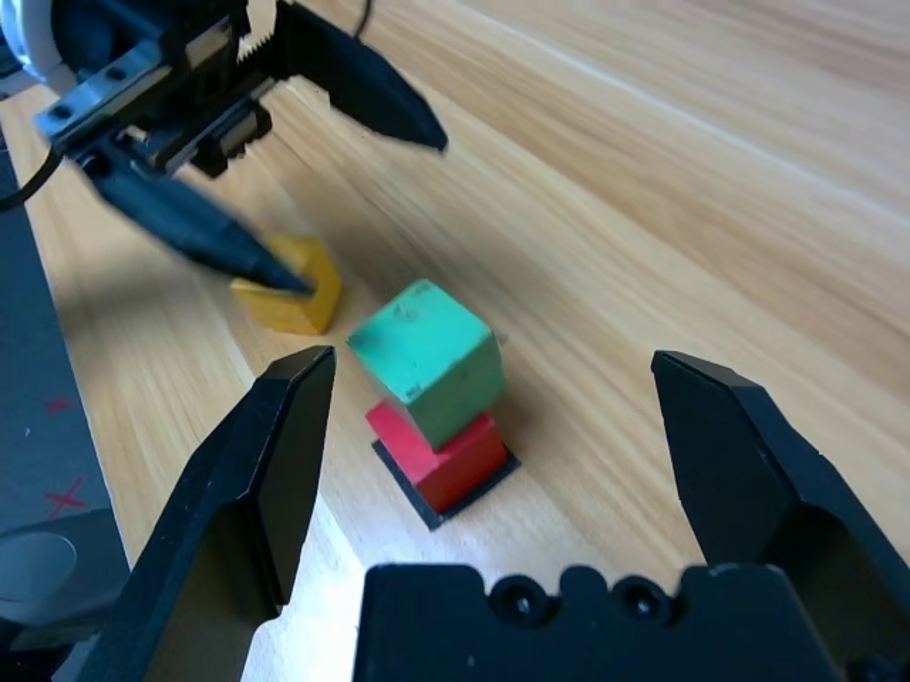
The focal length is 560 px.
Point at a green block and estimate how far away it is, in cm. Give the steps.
Position in the image: (424, 347)
Opposite edges: (390, 303), (480, 411)
Span in pixels = √((480 - 390)² + (411 - 303)²) = 141 px
True span ≈ 5.5 cm
Depth = focal length · true span / span in pixels = 560 · 5.5 / 141 = 21.8 cm
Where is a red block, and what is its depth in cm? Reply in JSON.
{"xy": [444, 475], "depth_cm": 22.2}
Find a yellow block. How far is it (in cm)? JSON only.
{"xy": [282, 311], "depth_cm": 30.0}
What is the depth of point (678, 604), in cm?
6.0
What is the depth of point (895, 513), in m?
0.20
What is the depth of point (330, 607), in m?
0.23
